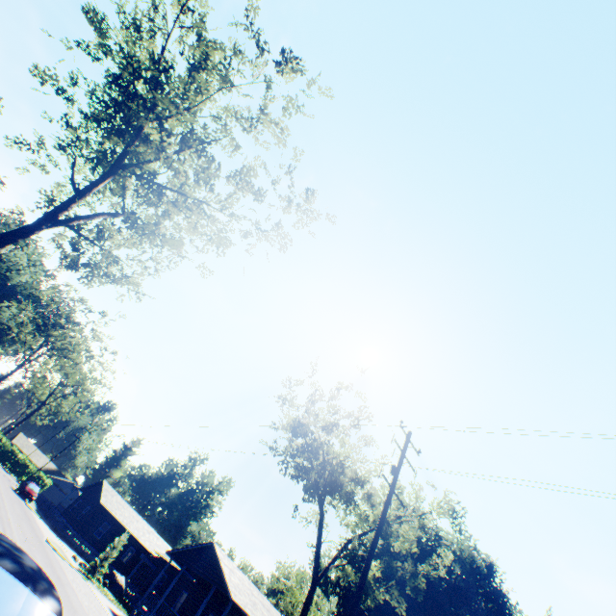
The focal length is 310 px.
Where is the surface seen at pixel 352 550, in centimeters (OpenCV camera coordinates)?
(301, 1628, 2072)

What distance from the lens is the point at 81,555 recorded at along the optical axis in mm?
35250

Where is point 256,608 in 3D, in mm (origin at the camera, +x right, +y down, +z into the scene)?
(-3916, 22873, 23422)

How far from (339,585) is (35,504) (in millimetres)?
41801

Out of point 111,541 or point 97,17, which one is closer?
point 97,17

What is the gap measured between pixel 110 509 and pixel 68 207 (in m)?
41.4

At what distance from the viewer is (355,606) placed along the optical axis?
9.82 metres

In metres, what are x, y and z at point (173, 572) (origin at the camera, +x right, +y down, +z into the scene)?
(-14.48, 28.50, 33.22)

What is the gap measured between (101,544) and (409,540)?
39.4 m

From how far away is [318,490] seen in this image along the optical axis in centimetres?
2195

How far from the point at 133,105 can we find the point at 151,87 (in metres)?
1.43

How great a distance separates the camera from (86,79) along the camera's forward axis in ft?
60.1

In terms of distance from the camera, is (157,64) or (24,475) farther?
(24,475)

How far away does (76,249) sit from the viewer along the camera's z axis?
1825cm

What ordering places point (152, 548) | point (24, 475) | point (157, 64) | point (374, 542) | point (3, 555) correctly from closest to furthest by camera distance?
point (3, 555), point (374, 542), point (157, 64), point (152, 548), point (24, 475)

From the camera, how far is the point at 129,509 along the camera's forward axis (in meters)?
44.6

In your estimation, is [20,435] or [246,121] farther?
[20,435]

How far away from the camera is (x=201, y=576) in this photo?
24375 mm

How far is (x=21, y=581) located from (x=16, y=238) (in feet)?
50.3

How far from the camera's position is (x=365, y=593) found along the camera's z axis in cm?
1861

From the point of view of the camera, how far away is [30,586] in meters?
3.82

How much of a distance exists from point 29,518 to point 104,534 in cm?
1609

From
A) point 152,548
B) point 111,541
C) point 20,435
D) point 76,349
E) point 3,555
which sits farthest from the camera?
point 20,435
